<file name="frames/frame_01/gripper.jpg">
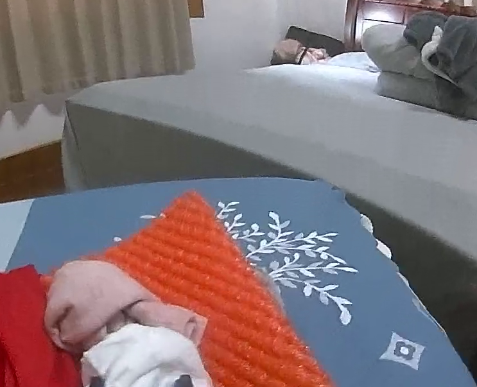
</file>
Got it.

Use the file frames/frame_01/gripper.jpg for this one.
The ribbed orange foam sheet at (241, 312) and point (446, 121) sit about 127.8 centimetres from each other.
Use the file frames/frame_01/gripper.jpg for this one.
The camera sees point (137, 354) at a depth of 10.5 centimetres.
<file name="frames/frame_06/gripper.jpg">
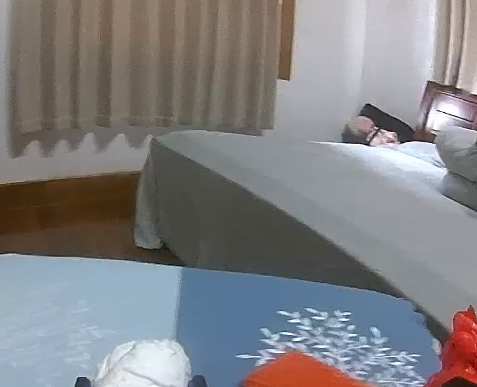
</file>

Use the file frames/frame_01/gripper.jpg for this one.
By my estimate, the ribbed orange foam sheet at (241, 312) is 15.9 centimetres from the camera.
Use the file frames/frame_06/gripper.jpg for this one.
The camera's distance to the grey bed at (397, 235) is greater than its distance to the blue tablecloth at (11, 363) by 63.2 centimetres.
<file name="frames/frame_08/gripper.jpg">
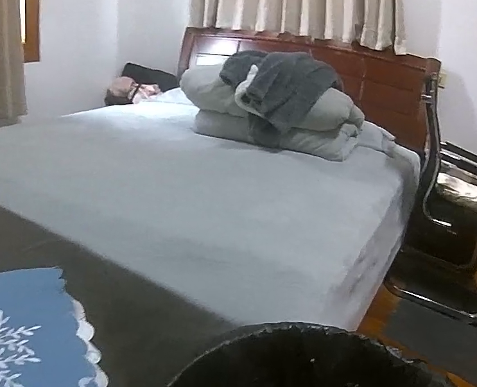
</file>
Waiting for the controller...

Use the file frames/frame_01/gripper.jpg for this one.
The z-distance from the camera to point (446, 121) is 117.7 centimetres.
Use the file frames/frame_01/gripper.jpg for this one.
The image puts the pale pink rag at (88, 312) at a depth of 13.1 centimetres.
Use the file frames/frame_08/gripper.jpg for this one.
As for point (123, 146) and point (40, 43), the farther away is point (40, 43).
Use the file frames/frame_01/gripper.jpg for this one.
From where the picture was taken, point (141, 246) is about 19.6 centimetres away.
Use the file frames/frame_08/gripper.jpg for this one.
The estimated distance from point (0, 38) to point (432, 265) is 264.1 centimetres.
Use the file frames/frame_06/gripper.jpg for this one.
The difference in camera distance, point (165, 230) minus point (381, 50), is -130.0 centimetres.
